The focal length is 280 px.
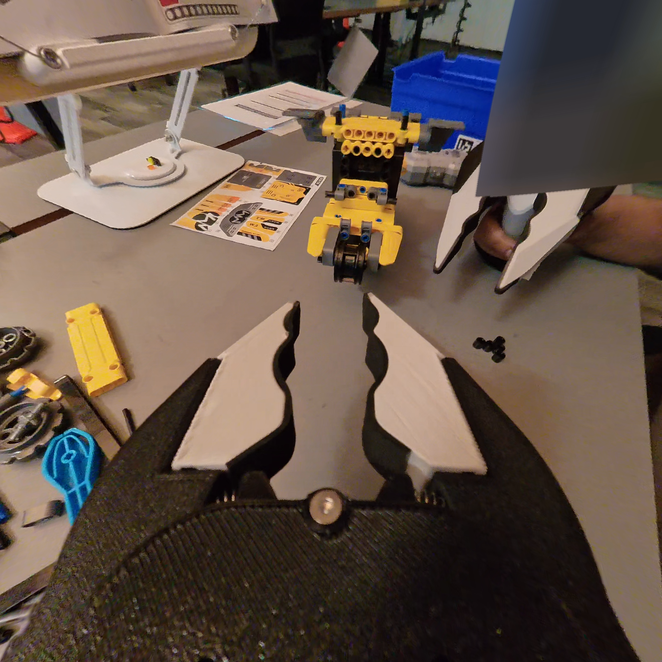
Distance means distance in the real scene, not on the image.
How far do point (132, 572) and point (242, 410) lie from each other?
1.44 inches

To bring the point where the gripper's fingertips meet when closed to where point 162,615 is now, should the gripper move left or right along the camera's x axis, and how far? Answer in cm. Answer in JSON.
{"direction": "left", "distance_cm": 2.4}

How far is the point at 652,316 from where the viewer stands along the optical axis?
4.310 ft

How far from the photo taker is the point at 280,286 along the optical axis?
27.3 centimetres

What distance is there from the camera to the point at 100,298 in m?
0.250

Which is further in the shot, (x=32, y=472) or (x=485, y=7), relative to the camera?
(x=485, y=7)

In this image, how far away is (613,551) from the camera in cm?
15.9

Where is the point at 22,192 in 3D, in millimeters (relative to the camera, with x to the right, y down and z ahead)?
(-383, -172, 345)

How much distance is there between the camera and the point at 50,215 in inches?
12.68

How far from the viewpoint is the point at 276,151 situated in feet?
1.508

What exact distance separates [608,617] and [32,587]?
0.220 metres

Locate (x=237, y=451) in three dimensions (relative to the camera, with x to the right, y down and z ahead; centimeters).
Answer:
(-2.2, 2.8, 6.5)

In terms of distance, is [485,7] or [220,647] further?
[485,7]

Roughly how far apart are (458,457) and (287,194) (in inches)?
15.36

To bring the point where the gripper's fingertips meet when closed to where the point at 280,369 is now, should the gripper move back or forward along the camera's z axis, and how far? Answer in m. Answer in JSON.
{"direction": "back", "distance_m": 0.059}

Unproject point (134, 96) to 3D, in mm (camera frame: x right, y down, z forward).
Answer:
(-1973, -2358, 2791)

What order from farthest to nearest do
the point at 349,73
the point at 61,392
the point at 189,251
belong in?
the point at 349,73 > the point at 189,251 > the point at 61,392

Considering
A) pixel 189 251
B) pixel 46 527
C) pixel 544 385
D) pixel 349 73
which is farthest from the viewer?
pixel 349 73

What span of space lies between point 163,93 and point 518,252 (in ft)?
13.376

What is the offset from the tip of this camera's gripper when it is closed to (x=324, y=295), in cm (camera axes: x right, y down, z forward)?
(-0.7, -2.0, 11.6)

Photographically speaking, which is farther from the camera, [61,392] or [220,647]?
[61,392]

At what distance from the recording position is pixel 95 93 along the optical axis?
2.787 m

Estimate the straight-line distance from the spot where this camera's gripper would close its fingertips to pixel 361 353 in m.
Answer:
0.089

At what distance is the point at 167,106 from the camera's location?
104.85 inches

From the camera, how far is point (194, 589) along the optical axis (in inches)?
1.66

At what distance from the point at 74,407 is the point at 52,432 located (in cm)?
1.7

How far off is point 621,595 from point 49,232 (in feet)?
1.780
